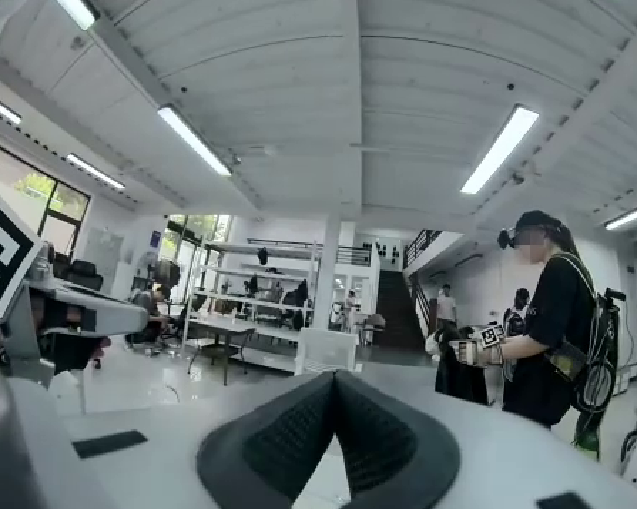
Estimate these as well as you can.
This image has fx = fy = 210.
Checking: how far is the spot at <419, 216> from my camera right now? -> 3.44 m.
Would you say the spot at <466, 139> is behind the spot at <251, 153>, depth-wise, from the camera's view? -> No.
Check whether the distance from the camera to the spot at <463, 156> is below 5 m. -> Yes.
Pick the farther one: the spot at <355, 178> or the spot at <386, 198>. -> The spot at <386, 198>.
